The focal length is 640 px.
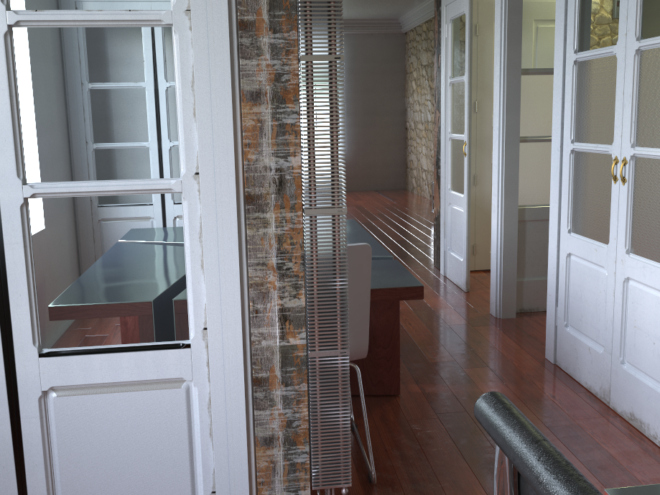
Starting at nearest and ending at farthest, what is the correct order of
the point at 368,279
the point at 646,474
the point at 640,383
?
the point at 368,279, the point at 646,474, the point at 640,383

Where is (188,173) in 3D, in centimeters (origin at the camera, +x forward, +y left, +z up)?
(167, 37, 20)

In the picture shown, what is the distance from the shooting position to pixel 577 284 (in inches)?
125

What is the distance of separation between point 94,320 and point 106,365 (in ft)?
0.41

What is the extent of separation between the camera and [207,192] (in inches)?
65.9

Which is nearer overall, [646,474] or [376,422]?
[646,474]

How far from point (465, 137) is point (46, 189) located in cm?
354

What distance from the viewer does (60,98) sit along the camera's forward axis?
5.27 feet

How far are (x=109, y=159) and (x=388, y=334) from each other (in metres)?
1.76

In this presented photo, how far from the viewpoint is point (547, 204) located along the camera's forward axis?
422cm

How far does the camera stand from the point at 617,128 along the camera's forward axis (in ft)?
8.94

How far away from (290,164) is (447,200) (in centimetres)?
364

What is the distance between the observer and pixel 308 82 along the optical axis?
1617mm

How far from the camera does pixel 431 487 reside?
2359 mm

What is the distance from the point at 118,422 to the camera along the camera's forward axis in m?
1.79

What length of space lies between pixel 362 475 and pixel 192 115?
1.52 metres

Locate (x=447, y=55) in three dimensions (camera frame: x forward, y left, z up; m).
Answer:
(4.96, -0.93, 1.52)

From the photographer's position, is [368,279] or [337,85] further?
[368,279]

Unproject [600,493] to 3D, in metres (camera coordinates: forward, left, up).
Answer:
(0.54, -0.22, -0.20)

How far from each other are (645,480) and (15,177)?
2.33 meters

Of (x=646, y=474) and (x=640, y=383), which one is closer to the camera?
(x=646, y=474)

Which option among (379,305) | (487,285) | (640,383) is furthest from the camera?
(487,285)

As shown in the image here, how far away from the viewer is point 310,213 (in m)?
1.68
